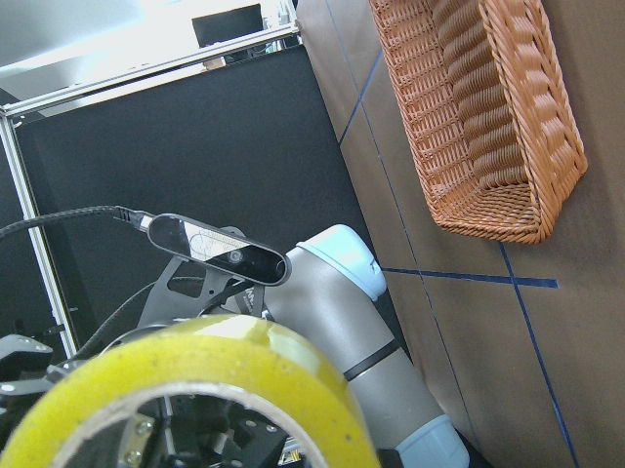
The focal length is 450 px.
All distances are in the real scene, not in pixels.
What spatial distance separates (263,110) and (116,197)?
509 mm

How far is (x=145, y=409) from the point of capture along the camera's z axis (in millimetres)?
146

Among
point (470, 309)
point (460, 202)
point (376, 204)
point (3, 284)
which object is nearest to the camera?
point (460, 202)

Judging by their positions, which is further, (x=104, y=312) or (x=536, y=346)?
(x=104, y=312)

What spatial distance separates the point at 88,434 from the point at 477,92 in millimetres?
483

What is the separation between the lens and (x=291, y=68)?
1.39 meters

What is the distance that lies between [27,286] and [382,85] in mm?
1127

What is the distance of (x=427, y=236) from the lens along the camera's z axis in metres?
0.83

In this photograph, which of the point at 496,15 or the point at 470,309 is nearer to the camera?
the point at 496,15

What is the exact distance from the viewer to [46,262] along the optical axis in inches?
50.31

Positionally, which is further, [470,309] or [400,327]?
[400,327]

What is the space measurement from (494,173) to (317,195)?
2.971 ft

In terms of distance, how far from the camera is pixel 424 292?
97.9 cm

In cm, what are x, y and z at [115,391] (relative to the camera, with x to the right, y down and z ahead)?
(-5.6, 4.5, 12.7)

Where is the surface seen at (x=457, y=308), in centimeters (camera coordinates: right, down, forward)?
(25.4, 13.5, 79.9)

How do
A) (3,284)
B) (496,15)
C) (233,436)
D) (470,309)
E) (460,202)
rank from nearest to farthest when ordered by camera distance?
(233,436) → (496,15) → (460,202) → (470,309) → (3,284)

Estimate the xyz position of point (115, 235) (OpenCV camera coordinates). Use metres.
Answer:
(-0.584, 0.009, 1.332)

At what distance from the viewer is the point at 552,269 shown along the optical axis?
0.47m

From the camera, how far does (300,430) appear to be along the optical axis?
0.453ft

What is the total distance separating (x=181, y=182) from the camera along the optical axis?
1359 mm

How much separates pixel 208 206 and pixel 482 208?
39.51 inches

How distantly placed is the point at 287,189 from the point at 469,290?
30.29 inches

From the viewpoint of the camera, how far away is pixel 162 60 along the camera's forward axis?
1.34 meters
